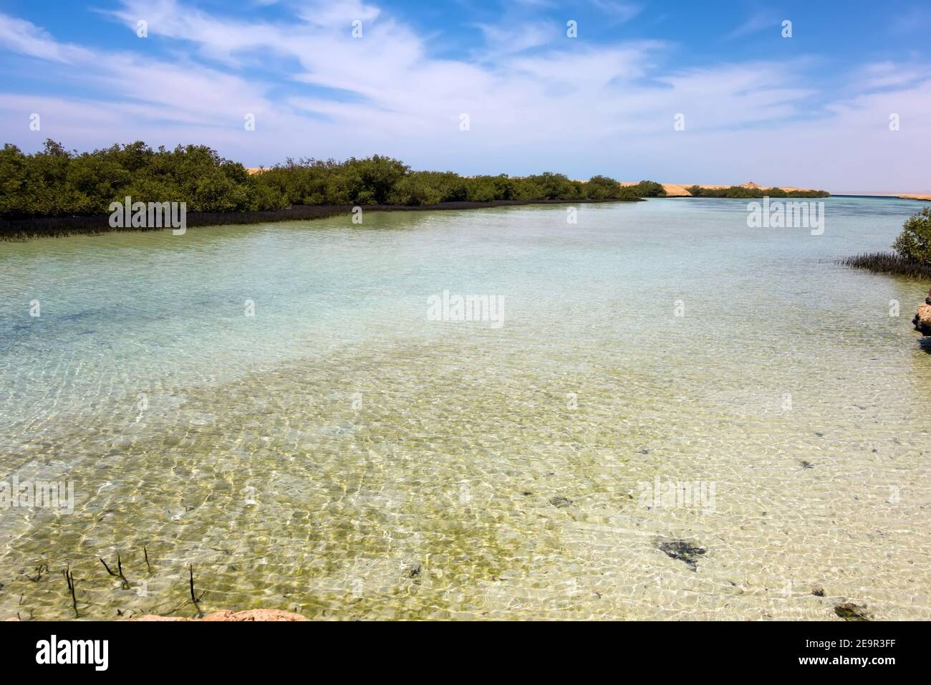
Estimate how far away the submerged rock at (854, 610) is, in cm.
452.7
